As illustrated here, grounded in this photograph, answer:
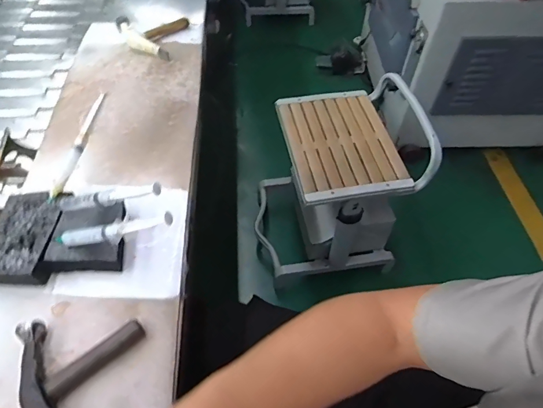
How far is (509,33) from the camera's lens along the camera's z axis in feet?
3.939

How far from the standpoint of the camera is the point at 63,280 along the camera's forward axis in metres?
0.496

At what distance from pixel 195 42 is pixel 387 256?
2.767 ft

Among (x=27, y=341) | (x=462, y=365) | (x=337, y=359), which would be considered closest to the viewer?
(x=462, y=365)

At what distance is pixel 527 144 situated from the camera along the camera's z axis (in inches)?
63.05

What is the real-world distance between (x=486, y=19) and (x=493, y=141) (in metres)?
0.601

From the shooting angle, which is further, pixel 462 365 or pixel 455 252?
pixel 455 252

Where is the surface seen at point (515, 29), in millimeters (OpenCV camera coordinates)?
(754, -539, 1197)

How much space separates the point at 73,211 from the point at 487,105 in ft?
4.788

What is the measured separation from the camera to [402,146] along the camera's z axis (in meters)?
1.617

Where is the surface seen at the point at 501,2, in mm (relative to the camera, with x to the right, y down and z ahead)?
(652, -571, 1097)

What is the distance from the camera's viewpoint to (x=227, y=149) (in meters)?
1.532

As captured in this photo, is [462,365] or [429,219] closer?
[462,365]

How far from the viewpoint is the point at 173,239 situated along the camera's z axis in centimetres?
53.2

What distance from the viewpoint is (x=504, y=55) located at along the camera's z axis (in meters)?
1.284

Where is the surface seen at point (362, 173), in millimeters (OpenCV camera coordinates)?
(230, -77, 976)

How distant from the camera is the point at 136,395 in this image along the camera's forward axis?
0.417 metres

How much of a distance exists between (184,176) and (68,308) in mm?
245

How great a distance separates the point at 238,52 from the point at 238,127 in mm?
361

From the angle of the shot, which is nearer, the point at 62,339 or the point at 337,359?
the point at 337,359

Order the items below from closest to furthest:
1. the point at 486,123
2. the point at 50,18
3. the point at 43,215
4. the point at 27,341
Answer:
the point at 27,341
the point at 43,215
the point at 50,18
the point at 486,123

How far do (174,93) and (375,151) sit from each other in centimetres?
54.4

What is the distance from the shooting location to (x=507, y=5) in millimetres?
1106
